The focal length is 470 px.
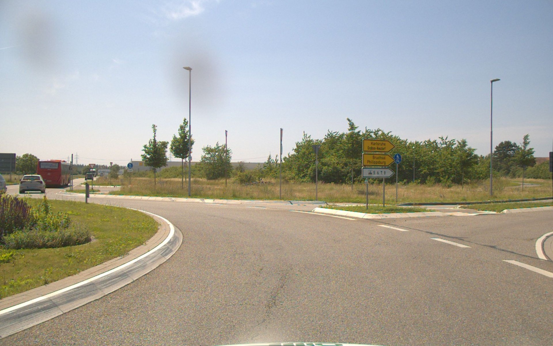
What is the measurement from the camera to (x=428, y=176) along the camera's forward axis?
226 ft

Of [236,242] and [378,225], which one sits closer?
[236,242]

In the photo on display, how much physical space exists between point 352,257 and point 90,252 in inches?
181

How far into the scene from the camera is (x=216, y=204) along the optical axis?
23928mm

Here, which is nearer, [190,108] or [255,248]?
[255,248]

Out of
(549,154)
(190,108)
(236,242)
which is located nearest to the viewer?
(236,242)

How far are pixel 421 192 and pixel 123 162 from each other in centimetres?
3058

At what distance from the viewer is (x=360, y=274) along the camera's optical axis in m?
7.34

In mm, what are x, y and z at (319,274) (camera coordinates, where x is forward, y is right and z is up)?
(7190, 597, -1542)

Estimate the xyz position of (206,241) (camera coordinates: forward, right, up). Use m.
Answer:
(10.34, -1.65, -1.51)

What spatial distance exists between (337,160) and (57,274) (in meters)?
63.5

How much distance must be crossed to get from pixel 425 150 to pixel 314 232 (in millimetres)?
58298

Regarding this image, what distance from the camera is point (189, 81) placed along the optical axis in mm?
30477

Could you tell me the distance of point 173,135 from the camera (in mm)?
34722

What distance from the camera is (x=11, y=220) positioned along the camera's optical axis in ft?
25.8

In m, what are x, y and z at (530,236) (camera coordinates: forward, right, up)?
(12.64, 6.78, -1.71)

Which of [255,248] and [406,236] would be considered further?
[406,236]

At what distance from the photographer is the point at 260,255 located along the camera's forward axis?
8742 mm

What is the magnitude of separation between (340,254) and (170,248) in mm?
3256

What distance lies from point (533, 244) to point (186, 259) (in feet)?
26.6

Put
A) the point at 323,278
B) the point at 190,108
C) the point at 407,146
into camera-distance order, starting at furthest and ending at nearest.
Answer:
the point at 407,146 → the point at 190,108 → the point at 323,278

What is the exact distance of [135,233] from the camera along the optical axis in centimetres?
989

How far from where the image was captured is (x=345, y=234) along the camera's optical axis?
39.6 feet
